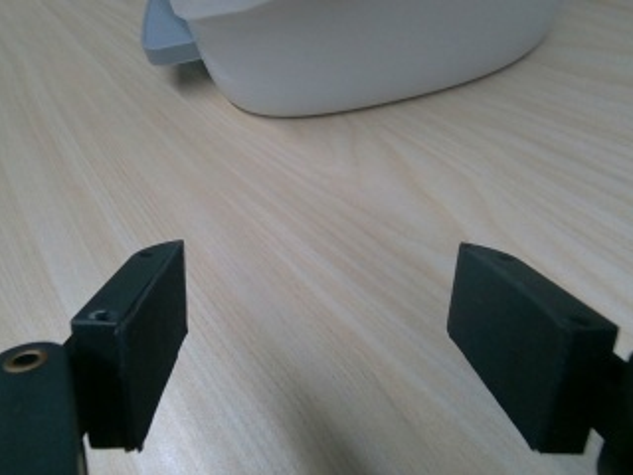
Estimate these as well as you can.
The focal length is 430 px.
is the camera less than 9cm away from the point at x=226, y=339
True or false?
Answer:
false
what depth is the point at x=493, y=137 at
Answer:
approximately 19.1cm
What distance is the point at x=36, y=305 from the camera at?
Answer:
approximately 16.8cm
